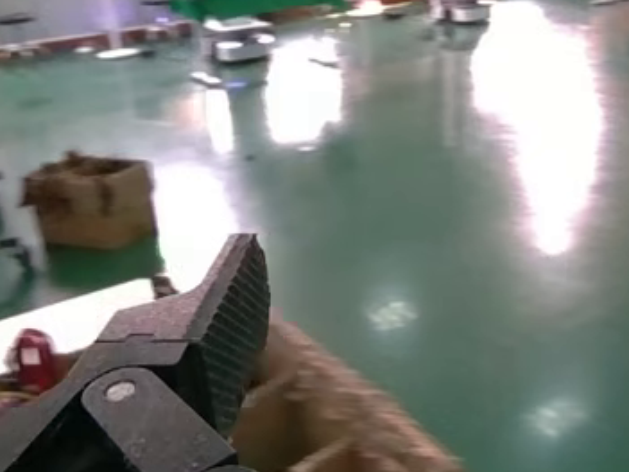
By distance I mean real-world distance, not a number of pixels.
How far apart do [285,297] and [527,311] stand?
2.811ft

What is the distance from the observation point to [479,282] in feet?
9.096

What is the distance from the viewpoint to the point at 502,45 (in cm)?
666.4

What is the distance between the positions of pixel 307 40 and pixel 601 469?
6218 millimetres

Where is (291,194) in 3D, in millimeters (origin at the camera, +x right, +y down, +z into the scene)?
(-96, -196, 3791)

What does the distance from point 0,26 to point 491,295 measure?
5988mm

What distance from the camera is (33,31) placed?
7347 millimetres

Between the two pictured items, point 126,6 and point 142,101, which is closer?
point 142,101

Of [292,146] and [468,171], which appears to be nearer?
[468,171]

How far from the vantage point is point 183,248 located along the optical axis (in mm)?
3318

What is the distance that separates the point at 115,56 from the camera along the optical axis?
7362 mm

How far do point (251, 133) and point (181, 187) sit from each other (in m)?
0.912

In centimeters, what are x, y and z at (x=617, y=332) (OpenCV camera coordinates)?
(95.5, 31.0, 236.3)

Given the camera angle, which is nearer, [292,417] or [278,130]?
[292,417]

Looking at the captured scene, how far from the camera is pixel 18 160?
4.656 m

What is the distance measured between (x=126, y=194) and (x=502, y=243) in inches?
57.48

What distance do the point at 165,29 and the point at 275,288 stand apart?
17.370 ft

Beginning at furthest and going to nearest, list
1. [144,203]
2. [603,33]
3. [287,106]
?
[603,33] > [287,106] > [144,203]

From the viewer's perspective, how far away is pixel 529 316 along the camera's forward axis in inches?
99.30

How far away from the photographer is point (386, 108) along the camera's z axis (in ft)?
16.588

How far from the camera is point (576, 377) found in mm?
2172

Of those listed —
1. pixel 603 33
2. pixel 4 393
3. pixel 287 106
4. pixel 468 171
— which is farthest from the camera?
pixel 603 33

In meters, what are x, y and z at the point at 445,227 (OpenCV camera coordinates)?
(0.552, -0.037, 3.250)
